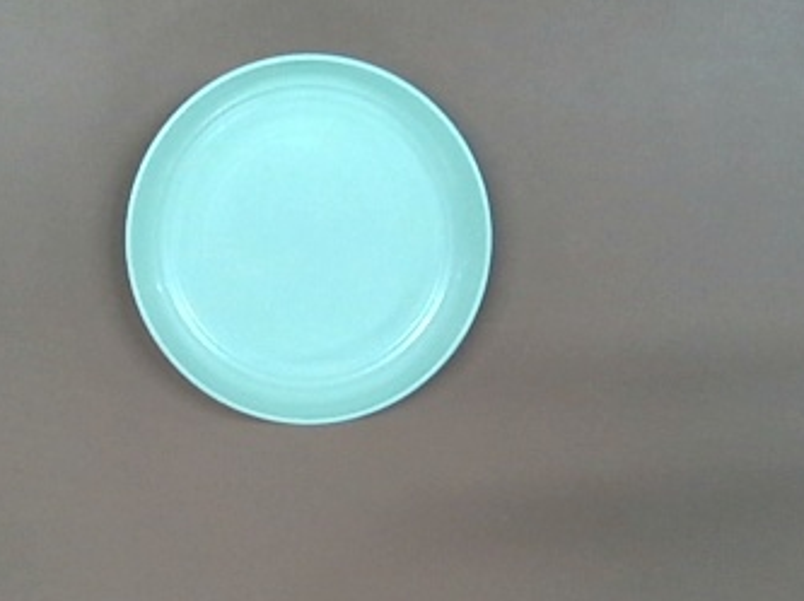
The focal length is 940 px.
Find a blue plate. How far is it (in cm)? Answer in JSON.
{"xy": [307, 206], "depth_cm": 52.0}
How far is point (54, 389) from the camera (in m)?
0.551
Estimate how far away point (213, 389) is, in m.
0.529
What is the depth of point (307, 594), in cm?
59.0
